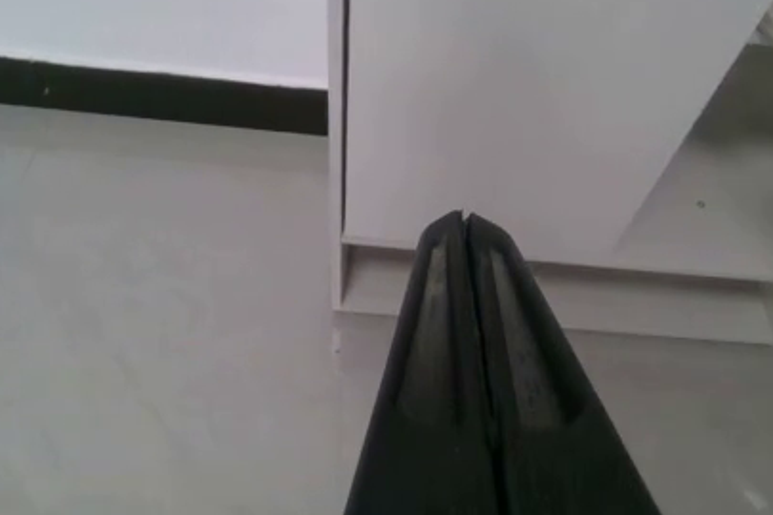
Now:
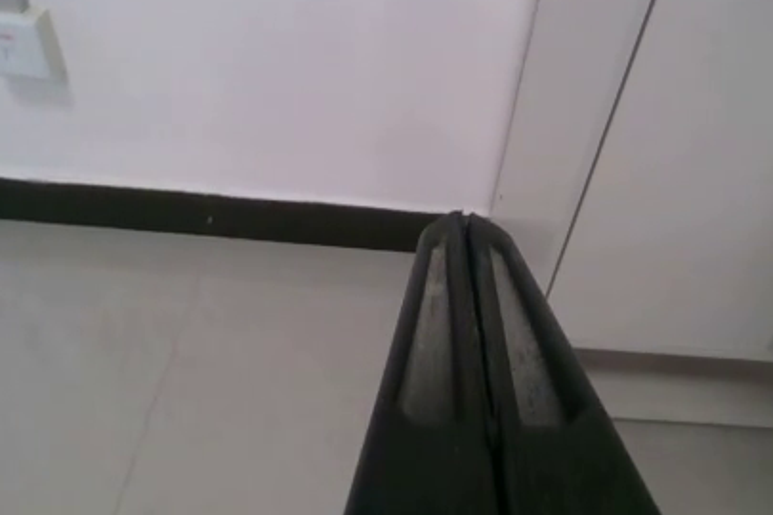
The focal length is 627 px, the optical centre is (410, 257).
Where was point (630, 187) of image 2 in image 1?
[391, 61]
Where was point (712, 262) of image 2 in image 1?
[520, 154]
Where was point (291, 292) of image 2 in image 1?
[129, 173]
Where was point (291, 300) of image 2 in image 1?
[127, 181]
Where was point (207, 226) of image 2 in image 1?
[40, 97]
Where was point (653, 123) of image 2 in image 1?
out of view
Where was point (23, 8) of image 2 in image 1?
out of view
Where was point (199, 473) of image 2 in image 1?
out of view
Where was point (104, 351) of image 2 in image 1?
out of view
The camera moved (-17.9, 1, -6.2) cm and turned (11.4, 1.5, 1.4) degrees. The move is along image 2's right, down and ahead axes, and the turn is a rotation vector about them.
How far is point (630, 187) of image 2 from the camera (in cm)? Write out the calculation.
Match in image 1: (391, 61)
Lens distortion: small
Without the rotation = (391, 61) rotated by (-11.4, -1.5, -1.4) degrees = (372, 192)
Parallax in x = 372 - 630 = -258 px
Pixels from centre = 372 - 410 = -38 px
Depth = (focal length * move right - pixels from centre * move ahead) / parallax = (627 * (-17.9) - (-38) * (-6.2)) / (-258) = (-11223.3 - 235.6) / (-258) = -11458.9 / (-258) = 44.4 cm
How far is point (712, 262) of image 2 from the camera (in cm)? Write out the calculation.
Match in image 1: (520, 154)
Lens distortion: small
Without the rotation = (520, 154) rotated by (-11.4, -1.5, -1.4) degrees = (501, 277)
Parallax in x = 501 - 712 = -211 px
Pixels from centre = 501 - 410 = 91 px
Depth = (focal length * move right - pixels from centre * move ahead) / parallax = (627 * (-17.9) - 91 * (-6.2)) / (-211) = (-11223.3 - (-564.2)) / (-211) = -10659.1 / (-211) = 50.5 cm
